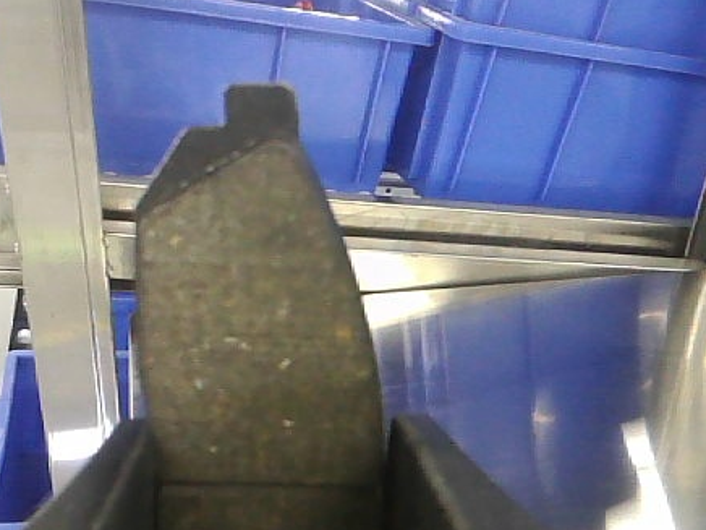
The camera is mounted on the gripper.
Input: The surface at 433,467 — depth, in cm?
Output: around 10.1 centimeters
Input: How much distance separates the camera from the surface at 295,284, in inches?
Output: around 4.3 inches
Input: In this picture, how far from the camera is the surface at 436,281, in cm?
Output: around 72.1 centimeters
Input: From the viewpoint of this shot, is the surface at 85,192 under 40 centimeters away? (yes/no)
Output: no
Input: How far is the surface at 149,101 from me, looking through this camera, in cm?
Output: around 70.9 centimeters
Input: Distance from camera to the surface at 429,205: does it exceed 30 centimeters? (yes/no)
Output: yes
